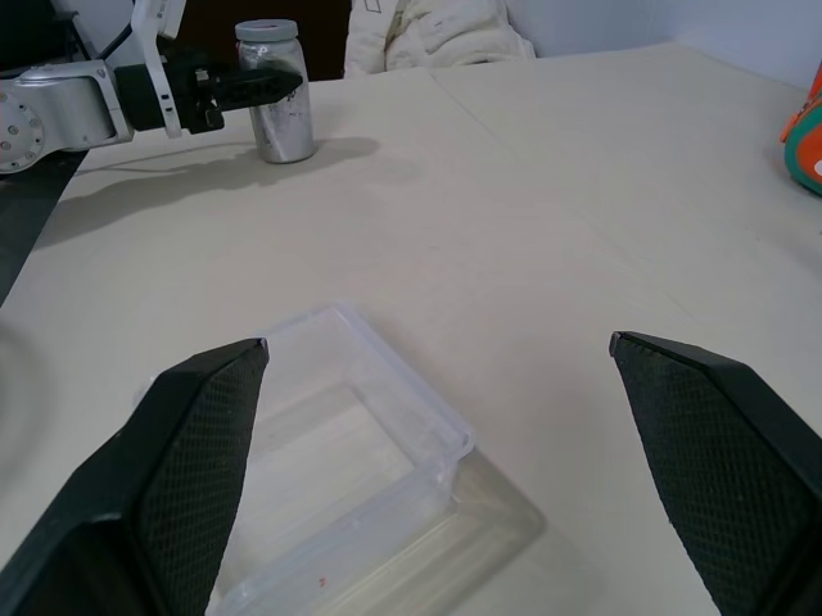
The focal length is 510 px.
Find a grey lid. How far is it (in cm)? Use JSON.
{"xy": [261, 31], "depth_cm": 40.1}
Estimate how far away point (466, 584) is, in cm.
19.2
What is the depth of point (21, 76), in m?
0.350
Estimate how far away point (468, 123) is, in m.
0.544
